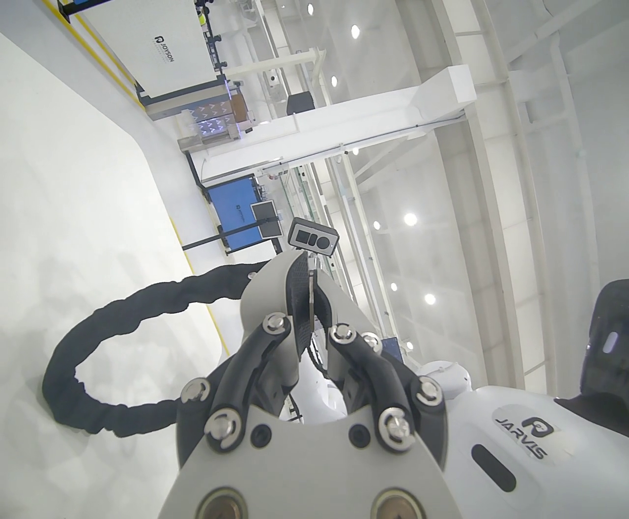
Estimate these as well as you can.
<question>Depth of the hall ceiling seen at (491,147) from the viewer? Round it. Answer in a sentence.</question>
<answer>The hall ceiling seen at (491,147) is at a depth of 346 centimetres.</answer>
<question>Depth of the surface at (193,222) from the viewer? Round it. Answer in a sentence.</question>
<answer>The surface at (193,222) is at a depth of 333 centimetres.</answer>
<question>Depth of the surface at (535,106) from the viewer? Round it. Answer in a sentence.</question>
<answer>The surface at (535,106) is at a depth of 318 centimetres.</answer>
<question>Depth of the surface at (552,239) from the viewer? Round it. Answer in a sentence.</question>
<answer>The surface at (552,239) is at a depth of 333 centimetres.</answer>
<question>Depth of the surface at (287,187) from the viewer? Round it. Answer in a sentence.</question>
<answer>The surface at (287,187) is at a depth of 515 centimetres.</answer>
